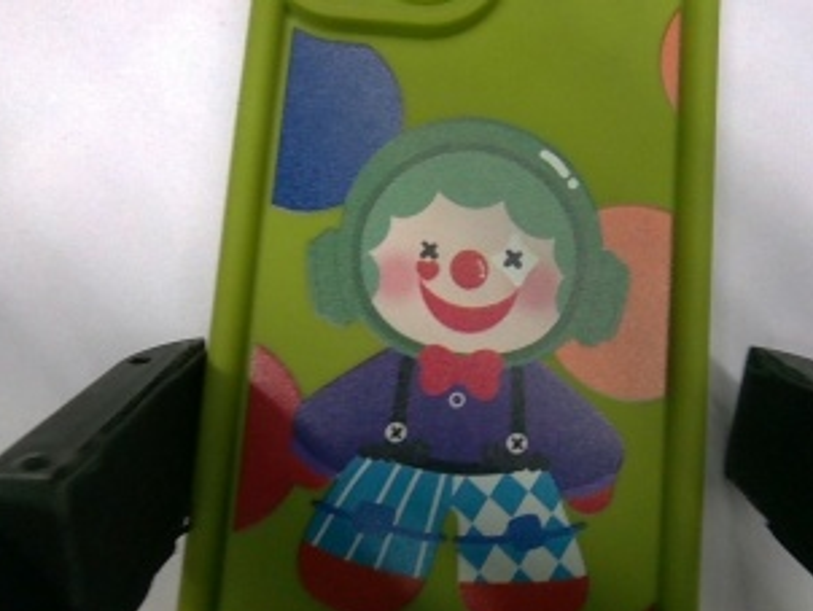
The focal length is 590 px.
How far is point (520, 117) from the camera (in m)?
0.09
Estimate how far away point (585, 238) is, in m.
0.09
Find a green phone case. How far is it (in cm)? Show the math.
Position in the image: (475, 353)
Endpoints: (217, 315), (707, 329)
Size in pixels = √((707 - 217)² + (329 - 315)²) = 490 px
Physical size ≈ 7.5 cm
Distance from the camera = focal length × physical size / size in pixels = 590 × 7.5 / 490 = 9.0 cm
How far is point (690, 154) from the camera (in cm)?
9.2
